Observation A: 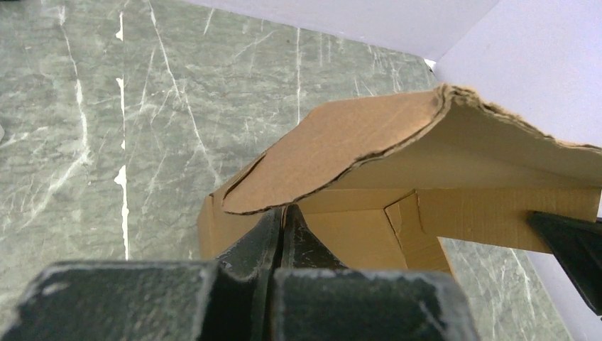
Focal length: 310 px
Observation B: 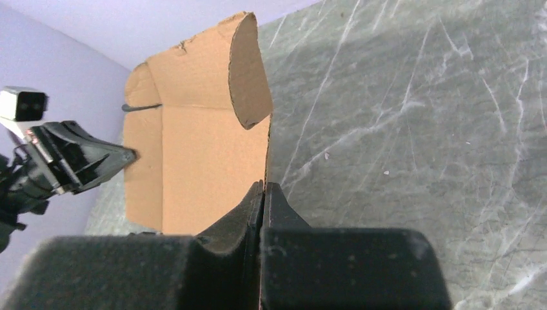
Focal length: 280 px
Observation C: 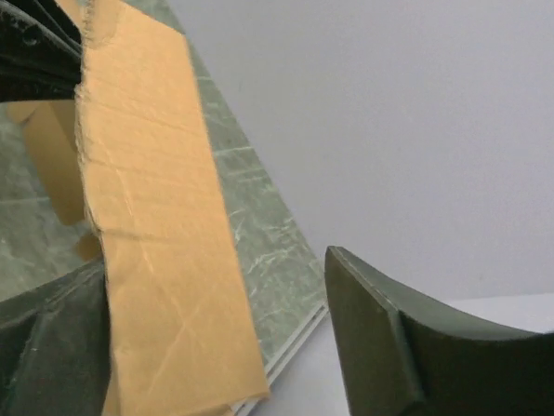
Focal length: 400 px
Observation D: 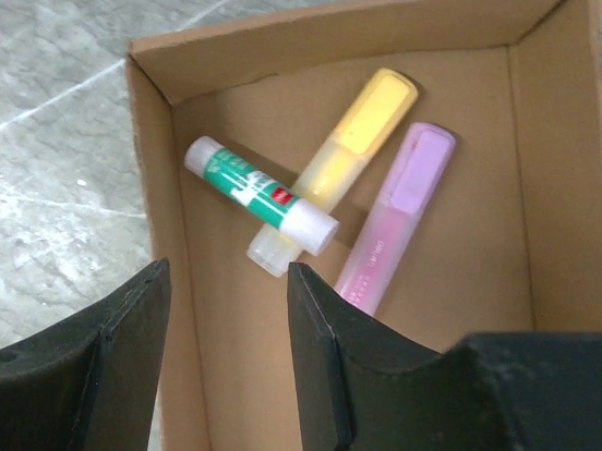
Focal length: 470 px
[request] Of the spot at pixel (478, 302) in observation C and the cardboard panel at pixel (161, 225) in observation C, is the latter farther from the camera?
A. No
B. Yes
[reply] A
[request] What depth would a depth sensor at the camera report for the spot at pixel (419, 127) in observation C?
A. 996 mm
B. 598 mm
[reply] B
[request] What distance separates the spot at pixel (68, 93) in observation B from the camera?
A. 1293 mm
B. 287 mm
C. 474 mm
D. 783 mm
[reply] D
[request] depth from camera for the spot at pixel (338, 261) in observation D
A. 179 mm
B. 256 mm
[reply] B
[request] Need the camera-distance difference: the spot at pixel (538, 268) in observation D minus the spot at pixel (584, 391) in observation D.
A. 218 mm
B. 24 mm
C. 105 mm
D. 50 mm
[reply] A
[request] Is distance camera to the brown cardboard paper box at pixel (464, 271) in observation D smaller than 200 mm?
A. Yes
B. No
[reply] B
